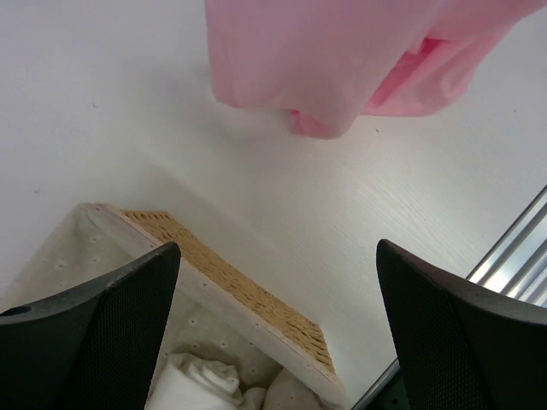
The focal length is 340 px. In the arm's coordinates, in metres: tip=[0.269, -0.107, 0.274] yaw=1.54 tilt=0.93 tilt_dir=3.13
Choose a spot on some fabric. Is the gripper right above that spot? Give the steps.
Fabric: at (192, 383)
Going straight down, the gripper lands at: (283, 233)
Gap right in the image ~ -0.095 m
Gap up in the image ~ -0.157 m
Image right, in the arm's axes = (cos(yaw), sin(yaw)) = (cos(1.54), sin(1.54)) = (0.031, 1.000)
Image up, in the arm's axes = (-sin(yaw), cos(yaw)) = (-1.000, 0.031)
Move = gap right * image right + gap up * image up = -0.095 * (0.031, 1.000) + (-0.157) * (-1.000, 0.031) = (0.154, -0.100) m
Goal = tip + move = (0.269, -0.107) + (0.154, -0.100) = (0.423, -0.207) m
Length of the move = sqrt(0.154**2 + (-0.100)**2) = 0.184 m
Lined up (within 0.02 m)? 0.184 >= 0.02, so no
